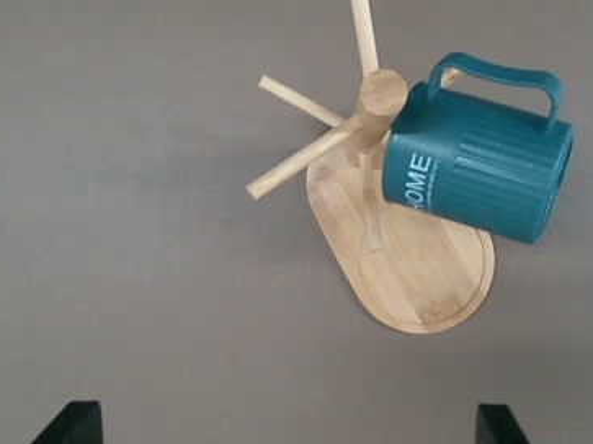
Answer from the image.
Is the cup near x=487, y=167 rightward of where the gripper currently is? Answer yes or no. yes
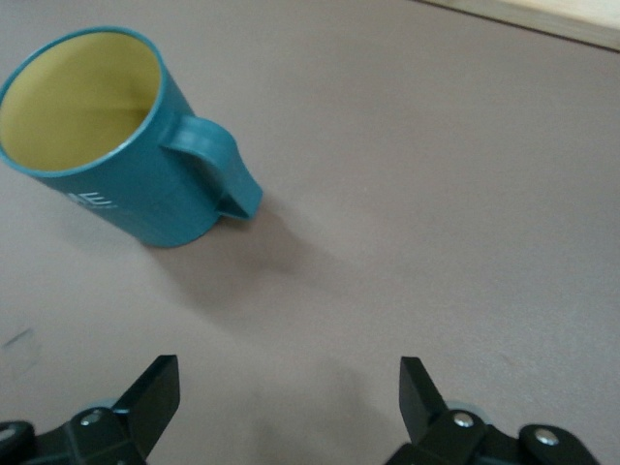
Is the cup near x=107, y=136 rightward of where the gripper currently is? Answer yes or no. no
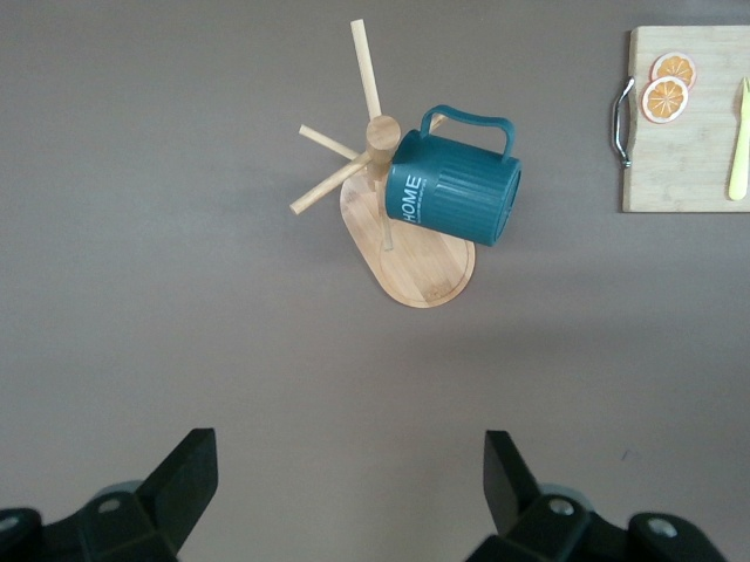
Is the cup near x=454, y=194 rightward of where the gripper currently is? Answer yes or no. yes
